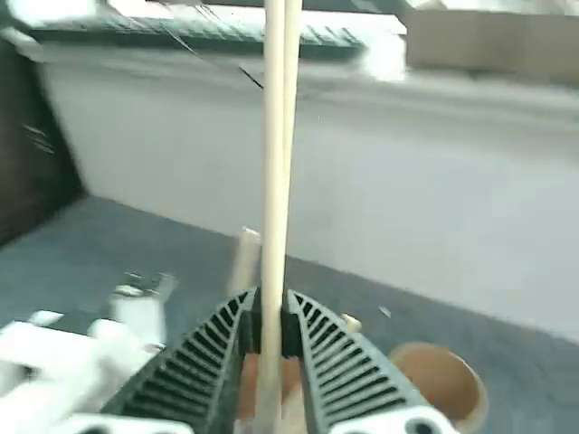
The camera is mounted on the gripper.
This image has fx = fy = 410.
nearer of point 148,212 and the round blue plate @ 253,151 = Can't see any round blue plate.
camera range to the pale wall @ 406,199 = 50.1 cm.
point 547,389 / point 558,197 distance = 19.8 cm.
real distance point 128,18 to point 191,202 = 27.8 cm.
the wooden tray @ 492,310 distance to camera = Wooden tray not found.
